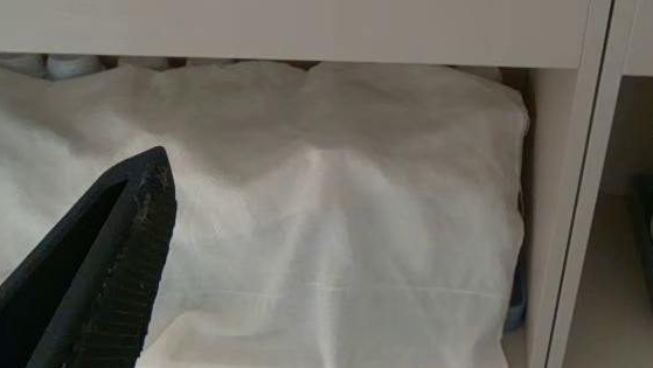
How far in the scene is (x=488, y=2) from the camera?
21.61 inches

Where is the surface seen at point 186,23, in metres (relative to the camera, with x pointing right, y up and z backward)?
(-0.107, 0.123, -0.598)

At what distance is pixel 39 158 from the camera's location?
897 mm

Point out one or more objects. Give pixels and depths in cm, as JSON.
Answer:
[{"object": "cloth-covered shelves", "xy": [296, 229], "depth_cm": 82.1}]

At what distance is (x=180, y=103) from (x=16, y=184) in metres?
0.21

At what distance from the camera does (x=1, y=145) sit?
35.74 inches

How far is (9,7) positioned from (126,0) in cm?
9.5

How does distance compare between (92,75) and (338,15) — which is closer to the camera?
(338,15)

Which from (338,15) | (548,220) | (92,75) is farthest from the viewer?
(92,75)

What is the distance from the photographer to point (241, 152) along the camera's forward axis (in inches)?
33.04

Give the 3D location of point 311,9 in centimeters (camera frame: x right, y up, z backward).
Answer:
(-1.1, 13.0, -57.2)

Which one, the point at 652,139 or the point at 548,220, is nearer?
the point at 548,220

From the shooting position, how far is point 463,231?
32.28 inches

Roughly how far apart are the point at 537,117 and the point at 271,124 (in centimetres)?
29.4

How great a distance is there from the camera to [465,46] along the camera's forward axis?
1.888ft

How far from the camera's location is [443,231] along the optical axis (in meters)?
0.82

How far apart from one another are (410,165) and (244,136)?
0.618 feet

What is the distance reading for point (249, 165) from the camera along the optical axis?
827 mm
